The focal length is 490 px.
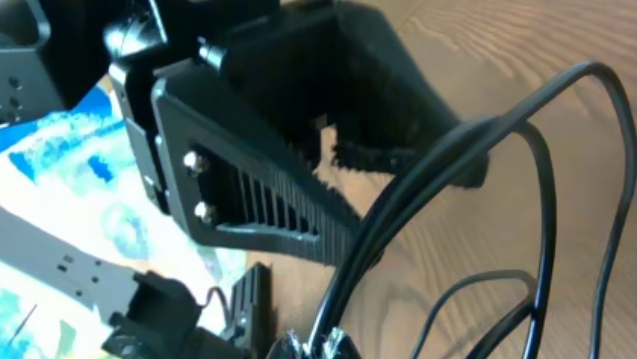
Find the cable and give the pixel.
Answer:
(628,177)

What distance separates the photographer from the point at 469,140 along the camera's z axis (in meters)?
0.116

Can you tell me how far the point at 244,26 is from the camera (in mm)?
183

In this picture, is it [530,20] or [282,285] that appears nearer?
[530,20]

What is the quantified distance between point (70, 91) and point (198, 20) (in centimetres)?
9.8

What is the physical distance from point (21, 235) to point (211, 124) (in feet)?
1.174

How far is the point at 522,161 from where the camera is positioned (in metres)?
0.414

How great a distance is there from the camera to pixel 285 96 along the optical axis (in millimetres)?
191

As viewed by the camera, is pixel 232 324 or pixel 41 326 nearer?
pixel 232 324

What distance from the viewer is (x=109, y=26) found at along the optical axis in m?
0.235

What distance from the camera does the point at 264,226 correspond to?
161 mm

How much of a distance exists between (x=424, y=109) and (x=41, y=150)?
103.5 cm

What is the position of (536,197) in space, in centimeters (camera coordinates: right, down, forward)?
(16.4, 1.4, 37.6)

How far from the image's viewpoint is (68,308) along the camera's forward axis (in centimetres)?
41.1

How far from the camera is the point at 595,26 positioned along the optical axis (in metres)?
0.456

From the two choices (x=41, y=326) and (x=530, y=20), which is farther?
(x=41, y=326)

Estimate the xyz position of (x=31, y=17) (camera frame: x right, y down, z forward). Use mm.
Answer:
(-141, -79, 239)

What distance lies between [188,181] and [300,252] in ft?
0.147
